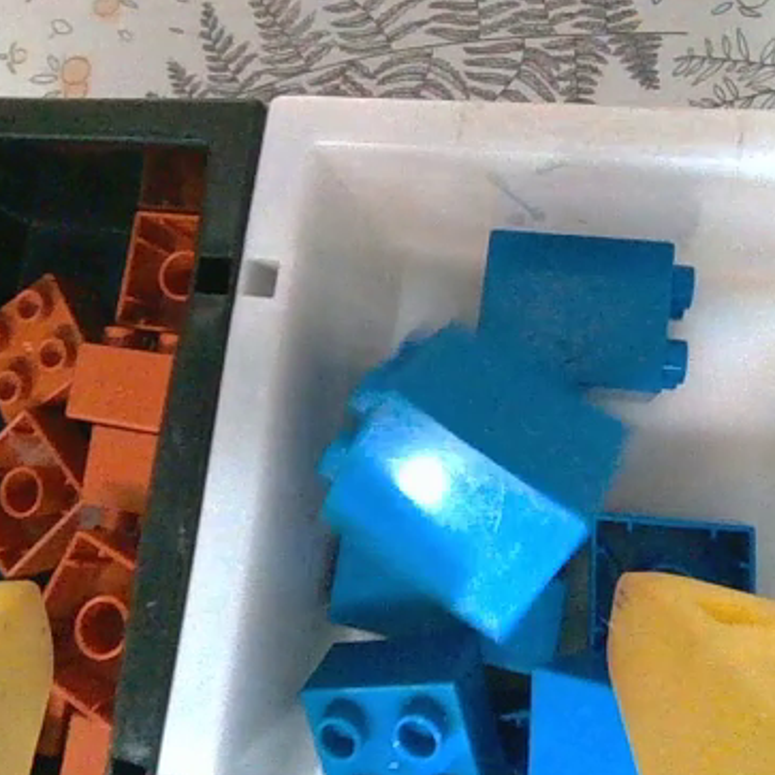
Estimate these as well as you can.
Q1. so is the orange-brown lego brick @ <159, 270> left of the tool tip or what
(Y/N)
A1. Y

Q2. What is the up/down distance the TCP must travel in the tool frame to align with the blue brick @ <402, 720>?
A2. 2.4 inches down

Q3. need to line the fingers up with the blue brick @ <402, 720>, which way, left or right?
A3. right

